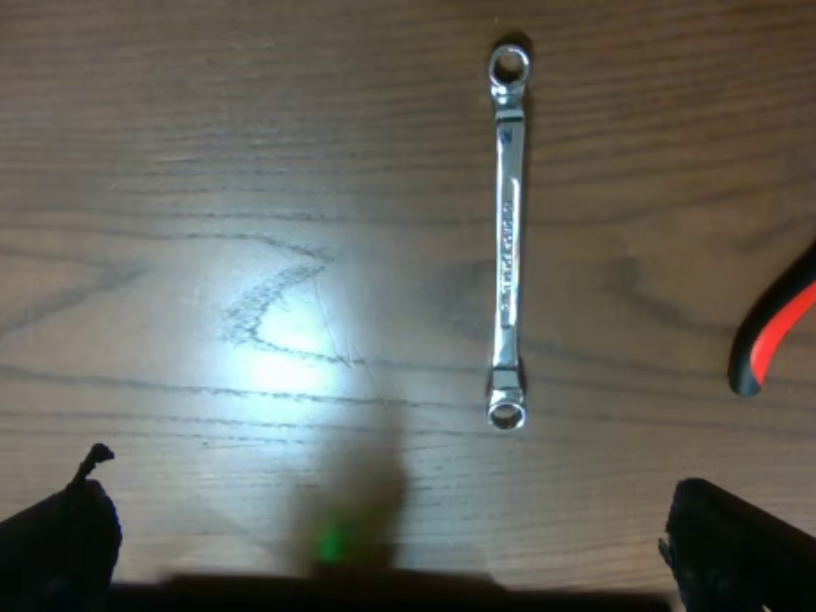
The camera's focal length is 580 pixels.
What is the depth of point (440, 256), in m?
0.250
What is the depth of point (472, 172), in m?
0.235
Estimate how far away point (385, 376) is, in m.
0.276
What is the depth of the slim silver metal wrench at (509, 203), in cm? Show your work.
Physical size ≈ 16.5 cm
Endpoints: (508, 428), (510, 43)
Size in pixels = √((510 − 508)² + (428 − 43)²) = 385 px
Depth = focal length × physical size ÷ size in pixels = 580 × 16.5 ÷ 385 = 24.9 cm
